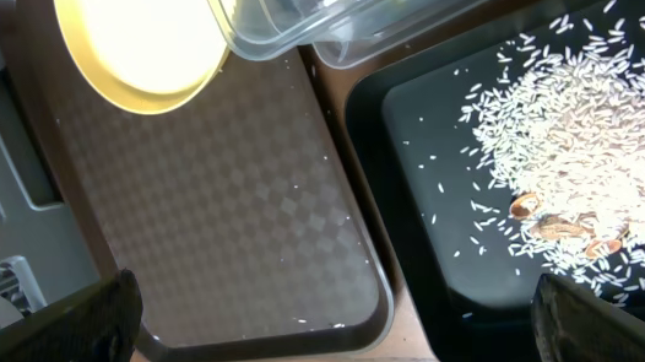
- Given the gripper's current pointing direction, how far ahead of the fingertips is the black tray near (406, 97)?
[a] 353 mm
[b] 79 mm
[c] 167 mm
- c
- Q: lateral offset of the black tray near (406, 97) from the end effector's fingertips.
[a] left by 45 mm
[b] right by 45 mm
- b
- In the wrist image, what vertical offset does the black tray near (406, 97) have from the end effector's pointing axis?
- Up by 6 mm.
